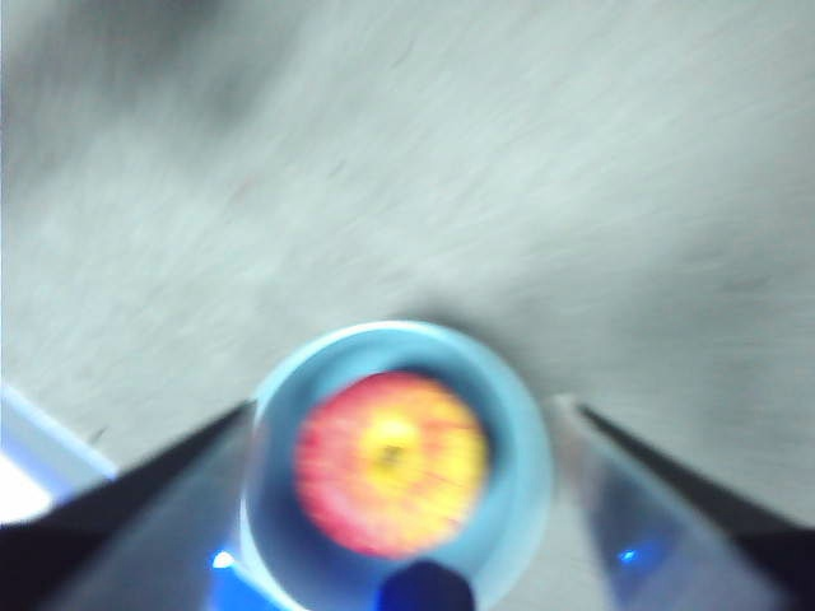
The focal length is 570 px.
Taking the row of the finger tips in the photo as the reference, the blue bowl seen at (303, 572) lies below it.
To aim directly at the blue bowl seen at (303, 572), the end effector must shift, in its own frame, down.
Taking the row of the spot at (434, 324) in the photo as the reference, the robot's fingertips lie below it.
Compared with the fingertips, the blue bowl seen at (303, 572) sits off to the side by 4.5 centimetres to the left.
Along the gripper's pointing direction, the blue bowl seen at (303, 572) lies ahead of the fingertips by 6.1 centimetres.
